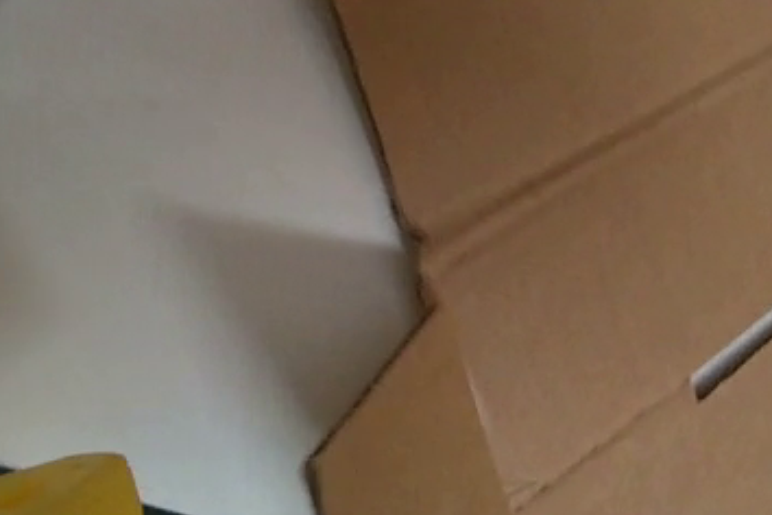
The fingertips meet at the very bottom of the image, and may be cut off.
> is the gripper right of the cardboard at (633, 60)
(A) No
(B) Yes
A
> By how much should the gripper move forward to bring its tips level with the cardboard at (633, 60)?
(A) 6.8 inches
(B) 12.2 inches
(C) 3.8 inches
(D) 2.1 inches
C
